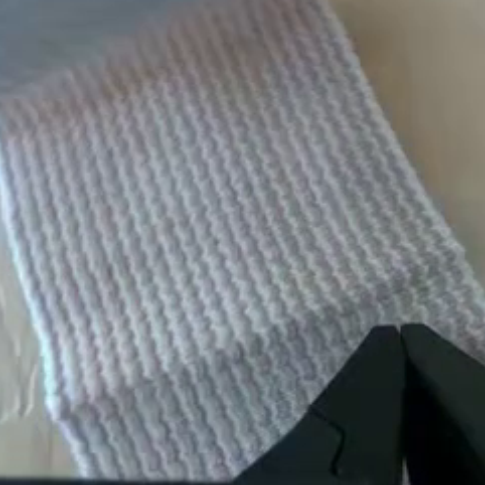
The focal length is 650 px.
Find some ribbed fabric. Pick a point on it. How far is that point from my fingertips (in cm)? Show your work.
Where the fingertips would meet: at (393, 355), depth ≈ 11.0 cm
Ribbed fabric: at (232, 234), depth ≈ 11.9 cm
Ahead = object depth - fingertip depth = 11.9 - 11.0 = 0.9 cm
Right of the fingertips ≈ -2.8 cm
Down from the fingertips ≈ -2.0 cm
Straight-line distance = √(ahead² + right² + down²) = √(0.9² + (-2.8)² + (-2.0)²) = 3.6 cm
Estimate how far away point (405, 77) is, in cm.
12.9
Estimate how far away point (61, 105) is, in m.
0.132
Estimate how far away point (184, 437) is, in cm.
10.9
